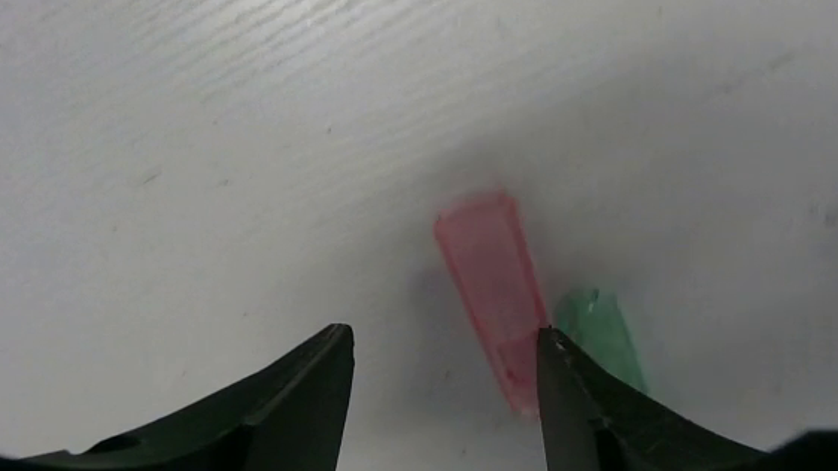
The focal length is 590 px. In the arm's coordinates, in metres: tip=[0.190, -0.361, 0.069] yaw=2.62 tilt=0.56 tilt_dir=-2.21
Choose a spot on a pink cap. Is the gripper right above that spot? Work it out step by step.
Pink cap: at (479, 234)
Where the gripper would land: (437, 270)
Gap right in the picture ≈ 0.014 m
Gap up in the picture ≈ 0.014 m
Picture right, in the arm's axes = (cos(yaw), sin(yaw)) = (cos(2.62), sin(2.62)) = (-0.867, 0.498)
Picture up, in the arm's axes = (-sin(yaw), cos(yaw)) = (-0.498, -0.867)
Move = gap right × picture right + gap up × picture up = 0.014 × (-0.867, 0.498) + 0.014 × (-0.498, -0.867) = (-0.019, -0.005) m
New position = tip + move = (0.190, -0.361) + (-0.019, -0.005) = (0.171, -0.366) m
Length of the move = √((-0.019)² + (-0.005)²) = 0.01965 m
Lined up (within 0.02 m)? 0.01965 < 0.02, so yes
